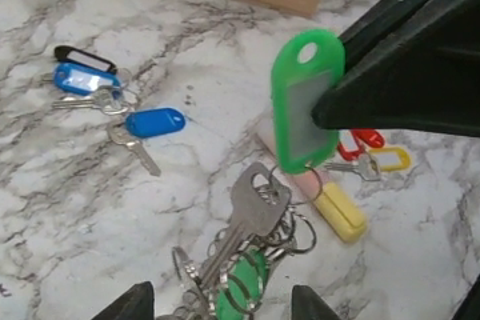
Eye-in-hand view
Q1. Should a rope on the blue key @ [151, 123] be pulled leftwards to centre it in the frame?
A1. no

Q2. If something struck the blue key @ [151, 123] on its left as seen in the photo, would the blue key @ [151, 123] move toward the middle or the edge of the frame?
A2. the middle

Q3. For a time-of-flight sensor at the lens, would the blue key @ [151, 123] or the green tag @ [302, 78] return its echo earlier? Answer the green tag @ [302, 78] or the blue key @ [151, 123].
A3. the green tag

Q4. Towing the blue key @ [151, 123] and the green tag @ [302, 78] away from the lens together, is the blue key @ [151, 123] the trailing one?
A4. no

